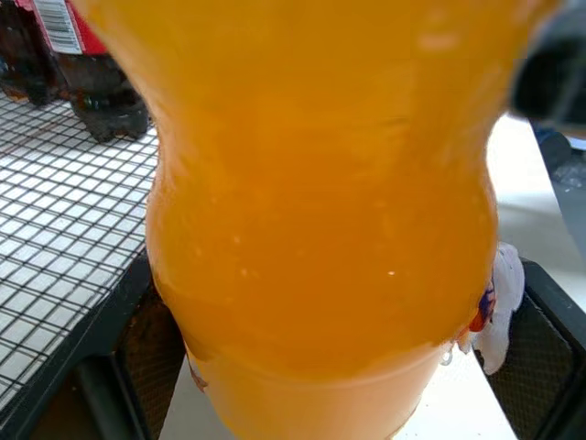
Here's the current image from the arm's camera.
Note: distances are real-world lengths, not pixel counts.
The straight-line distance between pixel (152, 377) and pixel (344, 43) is 63 millimeters.
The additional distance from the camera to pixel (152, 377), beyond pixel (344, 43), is 27 millimeters.
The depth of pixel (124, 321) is 60 millimeters.
